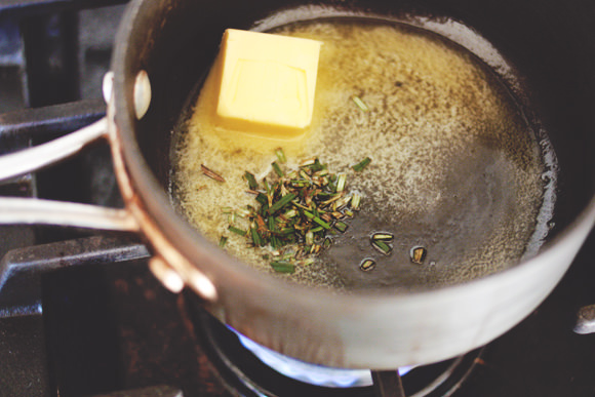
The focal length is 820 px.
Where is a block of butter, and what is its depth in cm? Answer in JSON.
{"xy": [267, 83], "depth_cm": 30.1}
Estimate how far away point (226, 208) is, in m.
0.294
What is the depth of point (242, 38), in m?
0.303
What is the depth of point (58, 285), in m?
0.302
